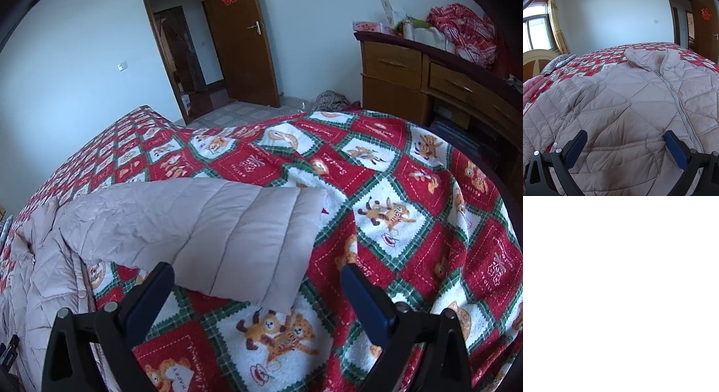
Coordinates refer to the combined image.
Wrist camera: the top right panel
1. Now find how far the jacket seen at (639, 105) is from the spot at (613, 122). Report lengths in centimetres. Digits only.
6
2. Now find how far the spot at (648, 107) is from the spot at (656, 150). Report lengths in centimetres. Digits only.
8
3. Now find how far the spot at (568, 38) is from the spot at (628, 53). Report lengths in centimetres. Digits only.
238
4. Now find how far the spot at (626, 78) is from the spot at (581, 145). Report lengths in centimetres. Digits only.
22
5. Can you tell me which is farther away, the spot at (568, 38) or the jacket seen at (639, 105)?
spot at (568, 38)
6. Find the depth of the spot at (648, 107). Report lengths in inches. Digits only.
6
